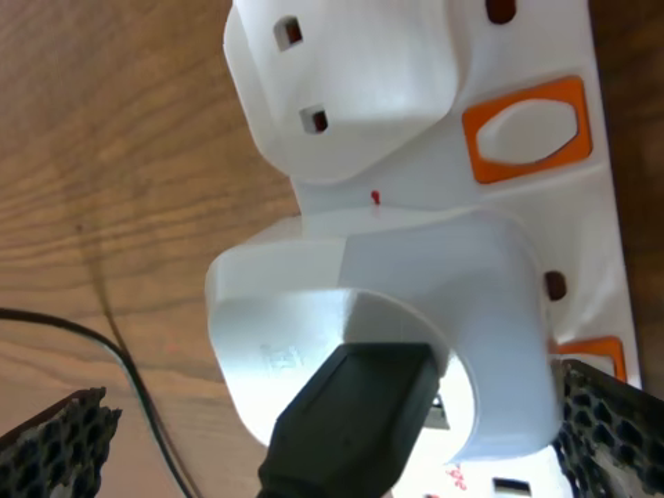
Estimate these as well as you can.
Before I pick it up, is the orange switch at x=530, y=132 wider than 2.7 centimetres? (Y/N)
N
Along the viewing direction, how far away is the orange switch at x=530, y=132? Measure in cm.
About 8.3 centimetres.
From the camera, how far is the white adapter at x=399, y=318? Measure in cm.
Around 6.9 centimetres.
